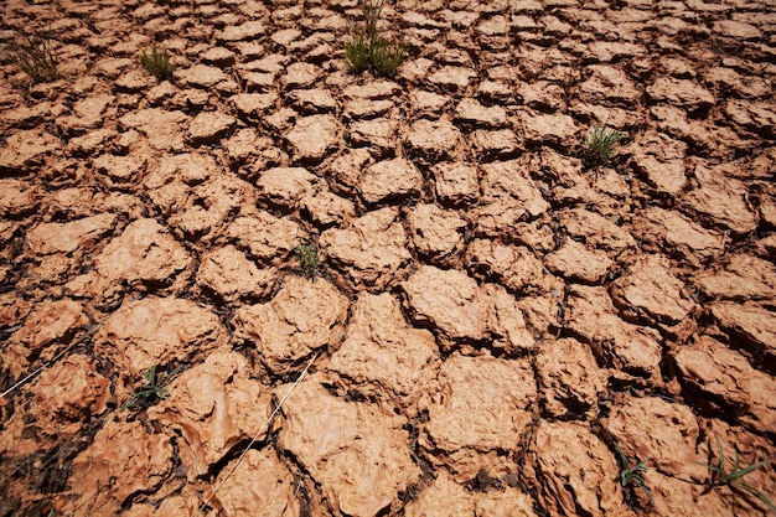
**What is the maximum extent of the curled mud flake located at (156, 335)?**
0.140 meters

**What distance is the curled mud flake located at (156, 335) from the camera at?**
0.464 meters

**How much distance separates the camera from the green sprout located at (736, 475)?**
0.374 meters

